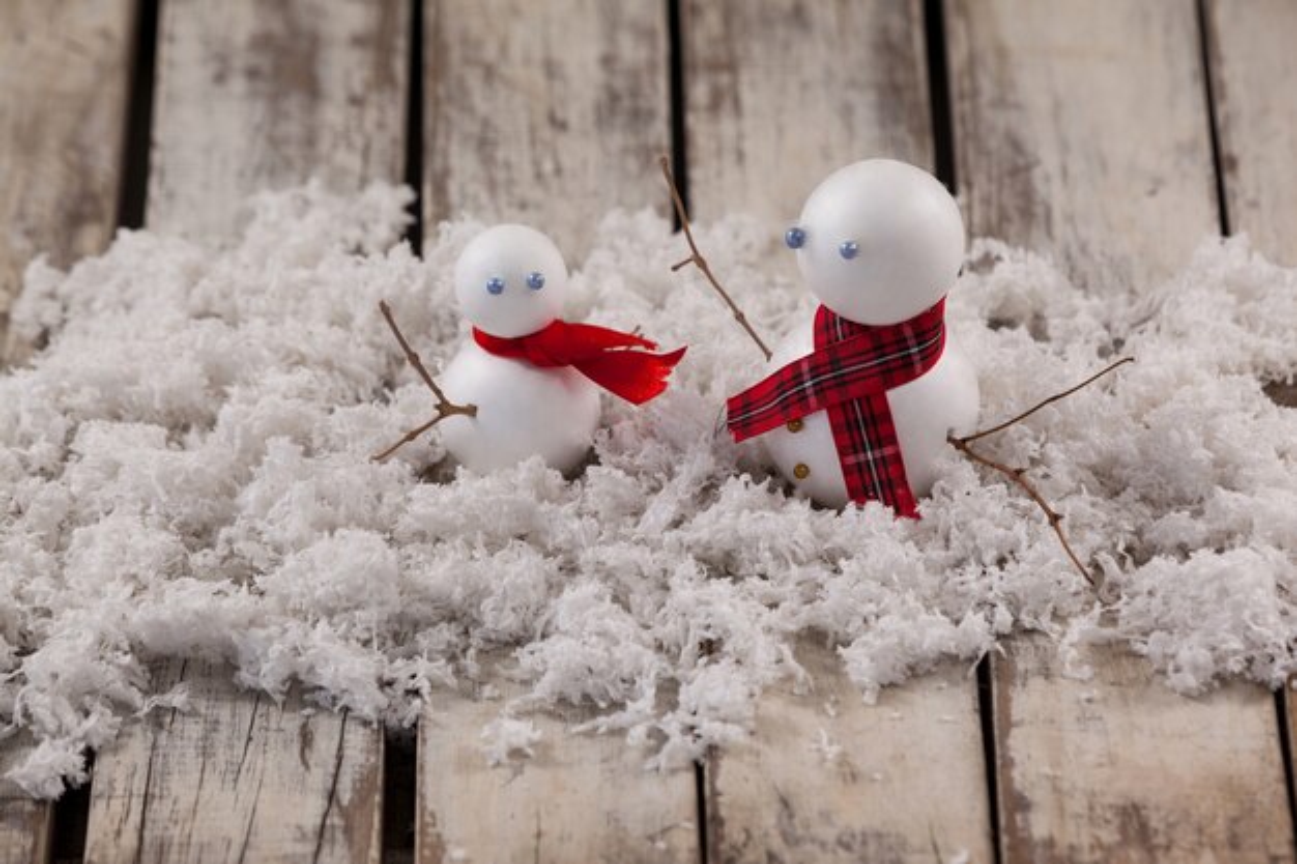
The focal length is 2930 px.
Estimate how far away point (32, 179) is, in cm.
107.7
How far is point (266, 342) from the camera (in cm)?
96.9
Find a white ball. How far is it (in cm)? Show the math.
Pixel: (881, 241)
Edges: (802, 274), (958, 208)
Size in pixels = sqrt((958 - 802)^2 + (274 - 208)^2) = 169 px
Real size: about 4.9 cm
Distance from the camera = focal length * real size / size in pixels = 2930 * 4.9 / 169 = 85.0 cm
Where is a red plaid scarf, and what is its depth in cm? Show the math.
Pixel: (850, 396)
Edges: (736, 440), (943, 318)
Size in pixels = sqrt((943 - 736)^2 + (440 - 318)^2) = 240 px
Real size: about 7.3 cm
Distance from the camera = focal length * real size / size in pixels = 2930 * 7.3 / 240 = 89.1 cm
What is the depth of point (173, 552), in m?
0.90
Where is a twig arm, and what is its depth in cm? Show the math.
Pixel: (703, 262)
Edges: (657, 160), (767, 359)
Size in pixels = sqrt((767 - 657)^2 + (359 - 160)^2) = 227 px
Real size: about 7.0 cm
Distance from the camera = focal length * real size / size in pixels = 2930 * 7.0 / 227 = 90.4 cm
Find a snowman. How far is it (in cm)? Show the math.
Pixel: (869, 342)
Edges: (844, 504), (894, 164)
Size in pixels = sqrt((894 - 844)^2 + (504 - 164)^2) = 344 px
Real size: about 10.3 cm
Distance from the camera = focal length * real size / size in pixels = 2930 * 10.3 / 344 = 87.7 cm
